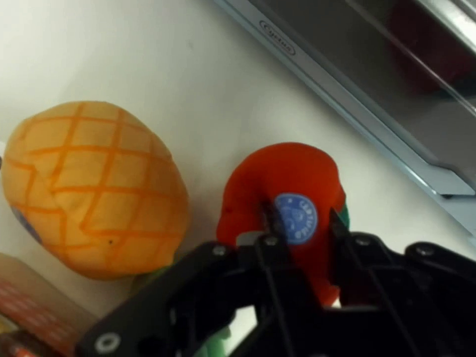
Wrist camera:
gripper aperture needed for the plush pineapple (centimeters)? Answer: Around 7.7 cm.
distance camera the plush pineapple
(Unit: centimeters) Answer: Around 16.0 cm.
